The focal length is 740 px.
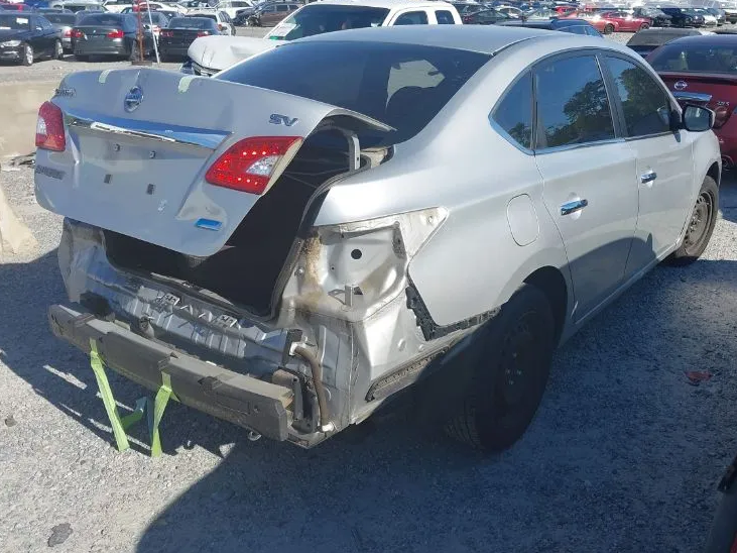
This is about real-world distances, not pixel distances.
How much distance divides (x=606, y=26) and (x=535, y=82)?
3979 cm

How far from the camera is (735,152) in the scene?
306 inches

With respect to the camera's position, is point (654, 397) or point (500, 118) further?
point (654, 397)

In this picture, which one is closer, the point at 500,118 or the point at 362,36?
the point at 500,118

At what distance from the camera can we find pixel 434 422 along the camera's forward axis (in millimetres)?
2926

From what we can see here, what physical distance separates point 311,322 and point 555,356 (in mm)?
2188

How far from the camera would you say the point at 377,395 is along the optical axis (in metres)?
2.61

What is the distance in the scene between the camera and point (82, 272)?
11.1 ft

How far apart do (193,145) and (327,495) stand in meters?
1.53

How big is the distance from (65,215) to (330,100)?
126cm

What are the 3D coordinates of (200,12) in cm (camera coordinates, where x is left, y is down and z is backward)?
(643, -1008, -2833)

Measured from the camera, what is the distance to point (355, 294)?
2500mm

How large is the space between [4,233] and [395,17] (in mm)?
5943

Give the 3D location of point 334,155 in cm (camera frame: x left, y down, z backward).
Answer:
(14, -51, -310)

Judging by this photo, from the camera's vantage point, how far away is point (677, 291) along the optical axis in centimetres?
530

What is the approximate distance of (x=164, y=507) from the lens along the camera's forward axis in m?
3.05

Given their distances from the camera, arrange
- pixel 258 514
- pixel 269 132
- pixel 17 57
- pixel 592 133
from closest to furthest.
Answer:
pixel 269 132 < pixel 258 514 < pixel 592 133 < pixel 17 57

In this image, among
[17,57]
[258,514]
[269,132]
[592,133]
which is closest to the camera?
[269,132]

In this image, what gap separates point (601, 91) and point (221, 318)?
238 centimetres

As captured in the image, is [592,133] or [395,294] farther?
[592,133]

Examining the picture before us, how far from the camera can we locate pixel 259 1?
57.3m

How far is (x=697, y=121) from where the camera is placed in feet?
15.0

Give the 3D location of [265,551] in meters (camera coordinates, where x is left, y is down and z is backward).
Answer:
(0.39, 1.04, -2.79)
